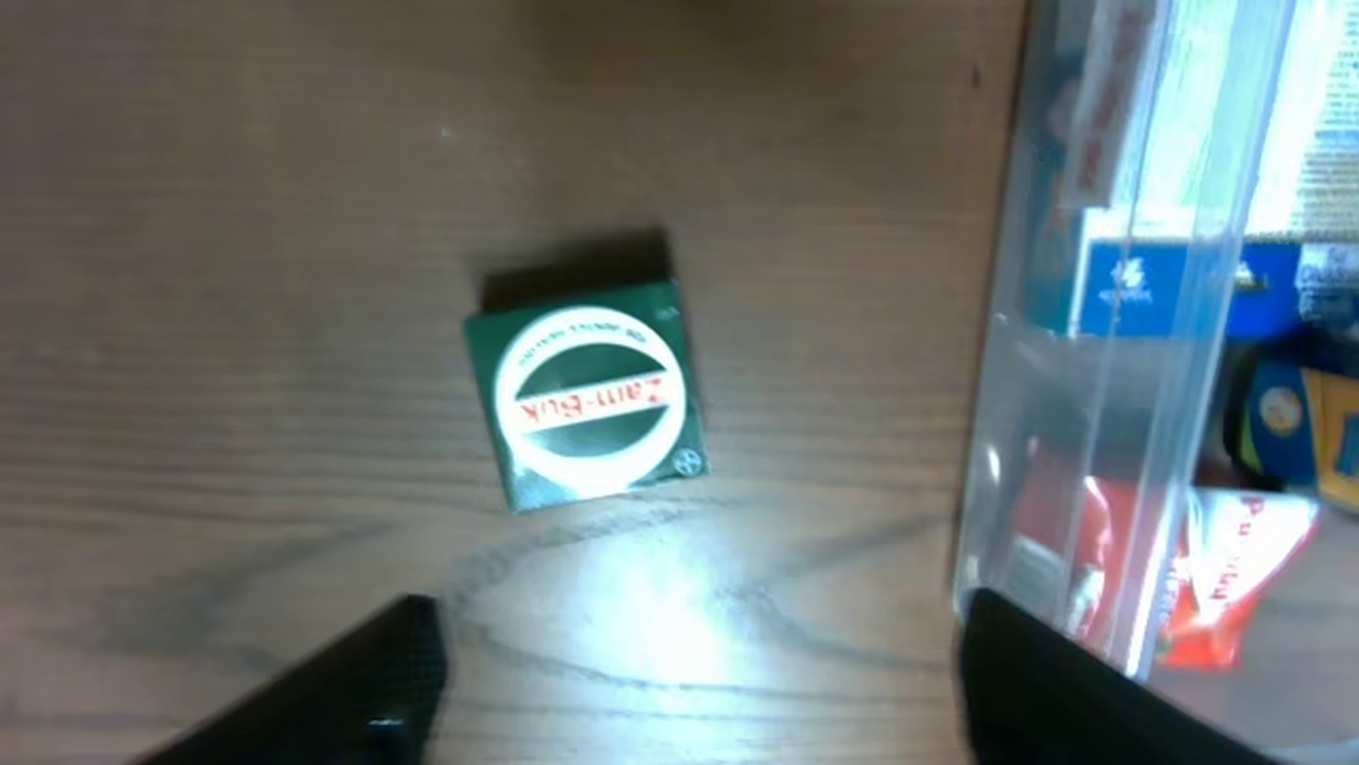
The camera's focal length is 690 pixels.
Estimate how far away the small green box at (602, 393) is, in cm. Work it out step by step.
Actual size ≈ 6.0 cm
Endpoints: (486, 416), (693, 376)
Size in pixels = √((693 − 486)² + (416 − 376)²) = 211 px
Depth = focal length × actual size ÷ size in pixels = 690 × 6.0 ÷ 211 = 19.6 cm
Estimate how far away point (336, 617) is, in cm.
24.3
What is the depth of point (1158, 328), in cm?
21.2
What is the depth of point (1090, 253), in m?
0.203
